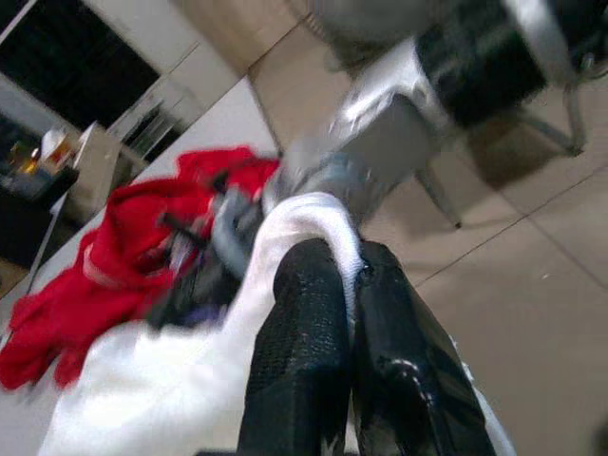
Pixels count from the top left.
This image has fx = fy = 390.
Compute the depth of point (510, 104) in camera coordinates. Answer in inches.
7.5 in, roughly.
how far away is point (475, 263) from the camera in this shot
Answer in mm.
969 mm, roughly.
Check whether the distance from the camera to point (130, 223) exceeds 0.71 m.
No
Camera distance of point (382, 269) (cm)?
Roughly 7.1 cm from the viewpoint.
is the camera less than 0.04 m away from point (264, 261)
No
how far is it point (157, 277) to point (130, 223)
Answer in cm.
Looks like 8.2 cm.
